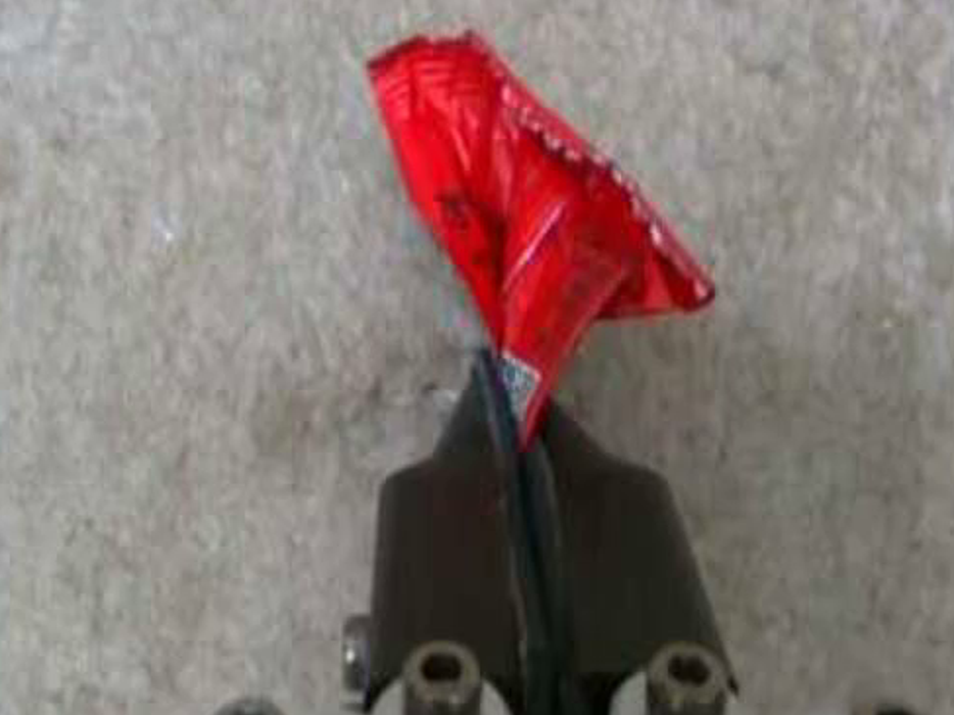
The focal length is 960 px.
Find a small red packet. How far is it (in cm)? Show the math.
Pixel: (553, 239)
Edge pixels: (447, 250), (620, 172)
Size in the image = √((620 - 447)² + (250 - 172)²) = 190 px
Physical size ≈ 2.4 cm
Distance = focal length × physical size / size in the image = 960 × 2.4 / 190 = 12.1 cm
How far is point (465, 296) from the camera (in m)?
0.143
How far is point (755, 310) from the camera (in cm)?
13.5
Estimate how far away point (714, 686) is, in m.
0.092
